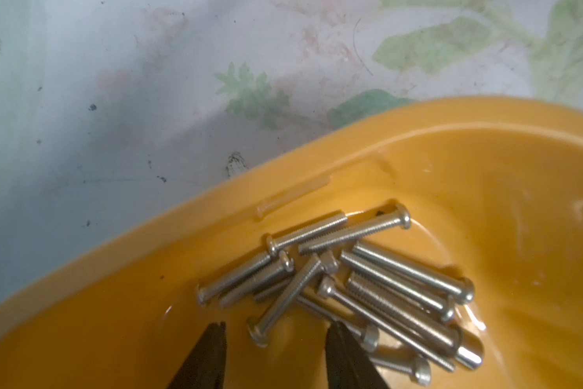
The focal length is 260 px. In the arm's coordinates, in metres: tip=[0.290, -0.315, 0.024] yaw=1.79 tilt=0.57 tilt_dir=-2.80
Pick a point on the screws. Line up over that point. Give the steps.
Screws: pixel (329, 286)
Spot straight below the gripper: (276, 320)
Gap right in the picture ≈ 0.020 m
Gap up in the picture ≈ 0.012 m
Picture right, in the arm's axes = (cos(yaw), sin(yaw)) = (cos(1.79), sin(1.79)) = (-0.217, 0.976)
Picture up, in the arm's axes = (-sin(yaw), cos(yaw)) = (-0.976, -0.217)
Move = gap right × picture right + gap up × picture up = 0.020 × (-0.217, 0.976) + 0.012 × (-0.976, -0.217) = (-0.016, 0.017) m
Goal = tip + move = (0.290, -0.315) + (-0.016, 0.017) = (0.274, -0.298) m
Distance to move = √((-0.016)² + 0.017²) = 0.023 m
Lined up to begin with (within 0.02 m)? 0.023 ≥ 0.02, so no
